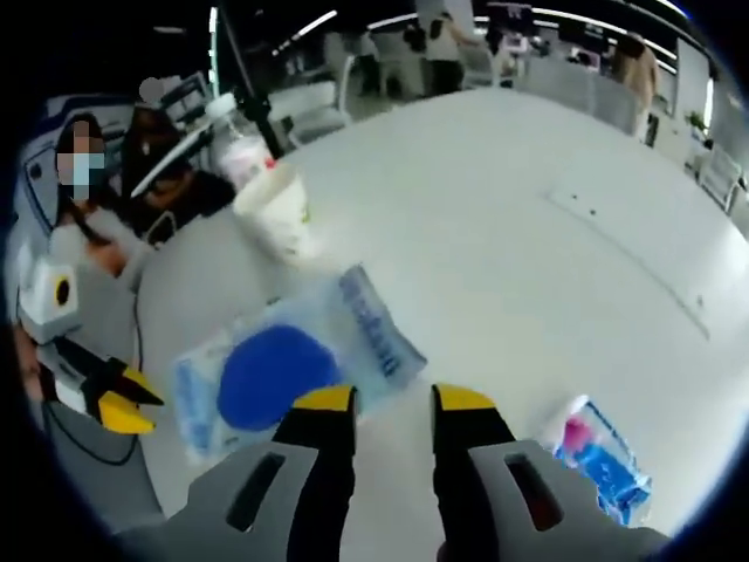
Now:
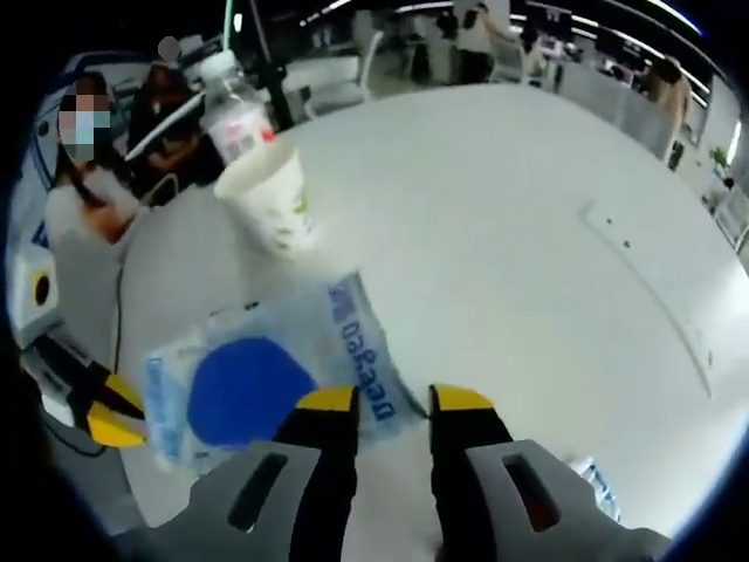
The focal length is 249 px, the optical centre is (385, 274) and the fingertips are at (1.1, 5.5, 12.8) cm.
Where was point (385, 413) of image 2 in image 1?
[392, 367]
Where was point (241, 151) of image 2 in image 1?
[249, 178]
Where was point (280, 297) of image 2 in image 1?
[296, 292]
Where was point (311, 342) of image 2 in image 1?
[327, 323]
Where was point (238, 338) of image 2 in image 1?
[262, 330]
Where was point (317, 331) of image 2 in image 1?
[331, 314]
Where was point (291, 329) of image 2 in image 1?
[309, 316]
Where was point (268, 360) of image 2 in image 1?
[291, 343]
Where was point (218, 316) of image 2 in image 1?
[242, 317]
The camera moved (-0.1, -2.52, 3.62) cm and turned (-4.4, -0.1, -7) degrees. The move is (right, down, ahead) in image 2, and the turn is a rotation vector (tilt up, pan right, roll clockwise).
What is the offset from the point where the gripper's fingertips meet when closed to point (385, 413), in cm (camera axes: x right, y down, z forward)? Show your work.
Match in image 1: (392, 367)
Lens distortion: too large to triangulate
Depth ≈ 11.1 cm
Right of the camera ≈ 0.0 cm
Down from the camera ≈ 7.0 cm
From the fingertips = (right, down, depth) - fingertips = (0.0, 7.0, 11.1) - (1.1, 5.5, 12.8) = (-1.1, 1.5, -1.7) cm
Is that point where the fingertips would close? maybe
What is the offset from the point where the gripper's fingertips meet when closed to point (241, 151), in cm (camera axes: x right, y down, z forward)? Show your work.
Match in image 1: (249, 178)
Lens distortion: too large to triangulate
Depth ≈ 16.8 cm
Right of the camera ≈ -12.4 cm
Down from the camera ≈ -10.6 cm
From the fingertips = (right, down, depth) - fingertips = (-12.4, -10.6, 16.8) - (1.1, 5.5, 12.8) = (-13.5, -16.1, 4.0) cm
Is that point where the fingertips would close? no
